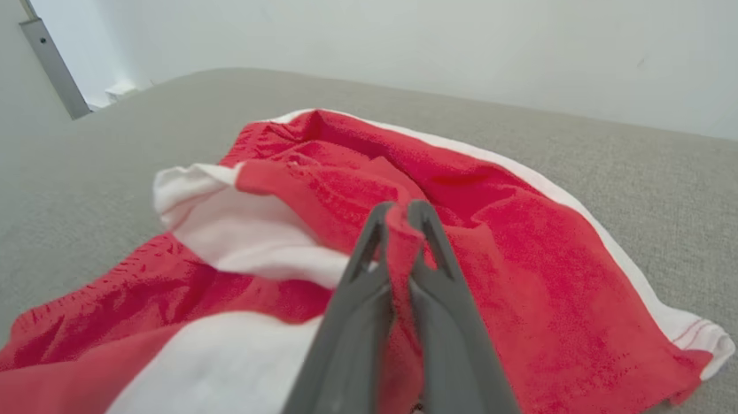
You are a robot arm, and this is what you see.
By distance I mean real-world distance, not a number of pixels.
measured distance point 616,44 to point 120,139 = 53.8 cm.
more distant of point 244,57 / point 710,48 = Point 244,57.
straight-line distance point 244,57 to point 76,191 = 50.3 cm.
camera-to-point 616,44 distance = 45.2 cm.
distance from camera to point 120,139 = 46.2 cm.
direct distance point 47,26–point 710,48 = 122.8 cm.
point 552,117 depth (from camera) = 33.8 cm.
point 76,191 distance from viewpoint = 37.9 cm.
